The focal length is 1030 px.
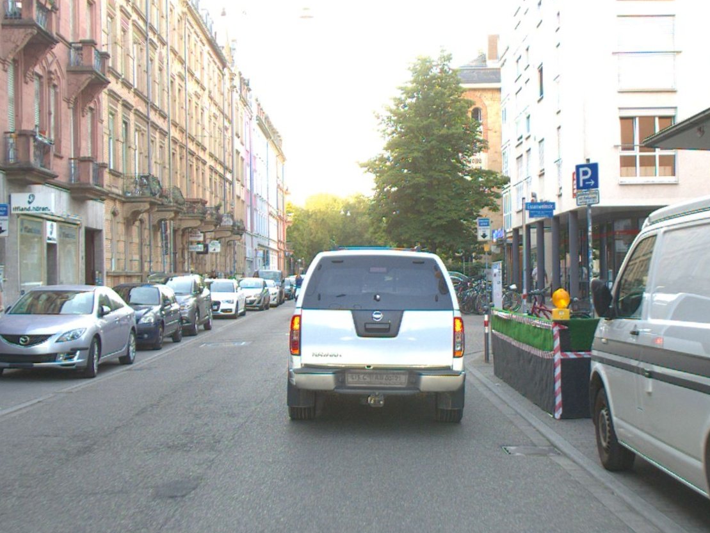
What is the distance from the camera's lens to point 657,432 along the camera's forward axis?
7115mm

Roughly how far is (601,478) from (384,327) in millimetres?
2677

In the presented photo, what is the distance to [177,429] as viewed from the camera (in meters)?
10.5

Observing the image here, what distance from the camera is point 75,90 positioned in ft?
108

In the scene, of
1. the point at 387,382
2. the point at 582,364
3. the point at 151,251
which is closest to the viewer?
the point at 387,382

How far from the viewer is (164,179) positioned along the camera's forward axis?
165ft

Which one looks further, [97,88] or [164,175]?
[164,175]

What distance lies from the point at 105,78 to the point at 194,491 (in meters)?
28.7

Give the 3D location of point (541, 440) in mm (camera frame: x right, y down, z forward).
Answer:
(1811, 1603, 9961)

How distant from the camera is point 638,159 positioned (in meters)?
39.0

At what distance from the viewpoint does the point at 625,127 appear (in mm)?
37628

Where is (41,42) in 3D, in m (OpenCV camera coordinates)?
(-8.56, -5.82, 28.48)

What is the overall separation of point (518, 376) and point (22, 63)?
1945cm

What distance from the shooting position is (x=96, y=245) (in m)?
37.2

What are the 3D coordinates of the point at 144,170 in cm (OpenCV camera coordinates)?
(-919, -399, 4531)

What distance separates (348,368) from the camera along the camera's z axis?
391 inches

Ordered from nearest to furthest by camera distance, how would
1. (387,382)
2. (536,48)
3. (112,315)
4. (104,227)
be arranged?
(387,382), (112,315), (104,227), (536,48)

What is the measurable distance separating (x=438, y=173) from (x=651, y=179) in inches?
826

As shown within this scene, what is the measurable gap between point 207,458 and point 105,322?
9.42 metres

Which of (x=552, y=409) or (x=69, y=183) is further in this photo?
(x=69, y=183)

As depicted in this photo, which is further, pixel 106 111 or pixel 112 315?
pixel 106 111

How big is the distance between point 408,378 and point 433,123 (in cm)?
4459

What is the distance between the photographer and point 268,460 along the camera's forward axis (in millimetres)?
8576
